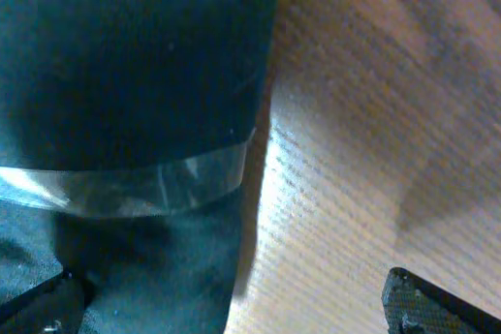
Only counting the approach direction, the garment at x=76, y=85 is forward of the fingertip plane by 0.9 cm.
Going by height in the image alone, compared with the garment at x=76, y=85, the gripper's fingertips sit lower.
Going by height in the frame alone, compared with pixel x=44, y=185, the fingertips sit lower.
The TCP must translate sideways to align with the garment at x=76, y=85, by 3.7 cm left.
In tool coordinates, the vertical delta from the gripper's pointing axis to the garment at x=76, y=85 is 5.8 cm up.
